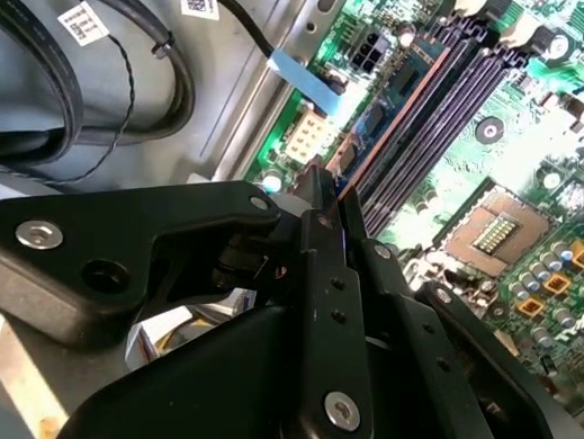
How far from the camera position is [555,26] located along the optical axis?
0.161 metres

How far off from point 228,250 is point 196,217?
0.016 m

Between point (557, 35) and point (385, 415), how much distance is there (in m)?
0.161

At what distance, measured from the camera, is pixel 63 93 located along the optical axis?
0.164 m

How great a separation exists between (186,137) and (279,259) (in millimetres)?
114

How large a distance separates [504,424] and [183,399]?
69 mm

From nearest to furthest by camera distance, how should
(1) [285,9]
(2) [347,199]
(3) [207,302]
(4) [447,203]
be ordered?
(3) [207,302], (2) [347,199], (1) [285,9], (4) [447,203]

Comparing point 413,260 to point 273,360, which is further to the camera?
point 413,260

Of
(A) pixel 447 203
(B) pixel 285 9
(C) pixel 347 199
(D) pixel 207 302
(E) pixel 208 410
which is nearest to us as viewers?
(E) pixel 208 410

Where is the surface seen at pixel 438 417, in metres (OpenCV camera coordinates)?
(0.023, 0.031, 0.069)

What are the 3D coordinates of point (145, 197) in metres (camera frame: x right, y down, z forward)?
(-0.030, -0.005, 0.092)

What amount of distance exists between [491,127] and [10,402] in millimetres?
183

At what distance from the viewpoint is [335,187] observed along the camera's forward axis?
15.2 cm

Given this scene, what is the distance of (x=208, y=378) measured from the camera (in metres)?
0.068

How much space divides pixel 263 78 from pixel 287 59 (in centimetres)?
3.2

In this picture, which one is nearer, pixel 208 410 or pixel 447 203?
pixel 208 410

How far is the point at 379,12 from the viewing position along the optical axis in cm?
16.2

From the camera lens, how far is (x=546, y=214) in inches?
7.98

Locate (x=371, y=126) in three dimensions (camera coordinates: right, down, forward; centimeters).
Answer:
(3.2, -3.7, 17.7)

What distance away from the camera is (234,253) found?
0.353 feet

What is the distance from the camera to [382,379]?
0.270 feet

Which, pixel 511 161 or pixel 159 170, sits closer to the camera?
pixel 511 161

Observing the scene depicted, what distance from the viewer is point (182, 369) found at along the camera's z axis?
2.65 inches
